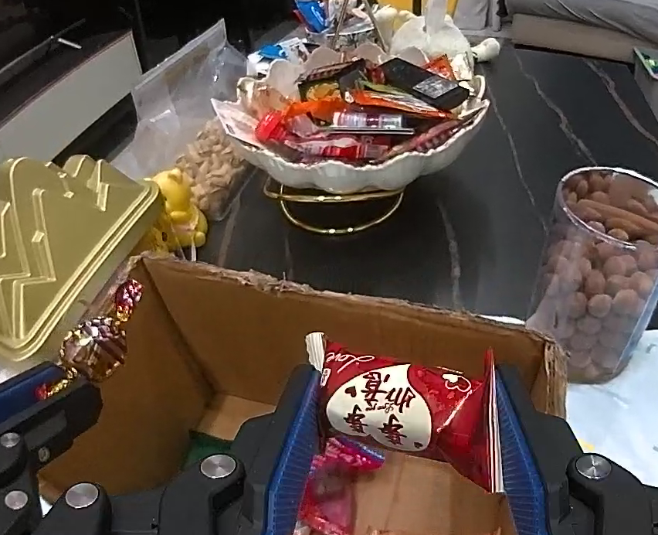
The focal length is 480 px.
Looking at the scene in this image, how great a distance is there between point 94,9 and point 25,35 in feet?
1.026

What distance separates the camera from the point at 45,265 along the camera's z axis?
32.1cm

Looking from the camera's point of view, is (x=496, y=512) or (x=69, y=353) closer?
(x=69, y=353)

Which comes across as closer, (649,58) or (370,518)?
(370,518)

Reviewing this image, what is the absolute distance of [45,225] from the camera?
1.048 feet

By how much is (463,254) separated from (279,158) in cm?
19.9

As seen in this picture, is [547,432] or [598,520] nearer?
[598,520]

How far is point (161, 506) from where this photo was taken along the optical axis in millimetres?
68

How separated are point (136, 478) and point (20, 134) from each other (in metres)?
1.244

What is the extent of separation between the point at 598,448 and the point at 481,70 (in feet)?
2.263

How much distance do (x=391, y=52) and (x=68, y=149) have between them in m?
1.180

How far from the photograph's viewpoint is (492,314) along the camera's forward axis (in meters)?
0.396

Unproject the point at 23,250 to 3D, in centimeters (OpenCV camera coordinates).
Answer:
(-23.7, -1.0, 31.2)

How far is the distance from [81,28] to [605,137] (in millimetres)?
1806

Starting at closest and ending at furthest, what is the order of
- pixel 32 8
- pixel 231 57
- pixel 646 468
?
pixel 646 468
pixel 231 57
pixel 32 8

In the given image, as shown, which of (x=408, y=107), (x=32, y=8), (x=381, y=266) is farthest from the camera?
(x=32, y=8)

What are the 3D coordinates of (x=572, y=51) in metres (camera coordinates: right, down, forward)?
(0.891, -0.815, 1.483)

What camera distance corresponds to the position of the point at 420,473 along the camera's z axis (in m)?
0.291

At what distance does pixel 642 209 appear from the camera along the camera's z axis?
11.56 inches

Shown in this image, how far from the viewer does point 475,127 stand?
0.432m

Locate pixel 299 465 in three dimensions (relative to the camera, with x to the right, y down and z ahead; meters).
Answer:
(-0.007, 0.040, 0.091)

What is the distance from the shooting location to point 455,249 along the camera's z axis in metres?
0.460

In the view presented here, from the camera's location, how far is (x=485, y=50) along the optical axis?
2.551 ft
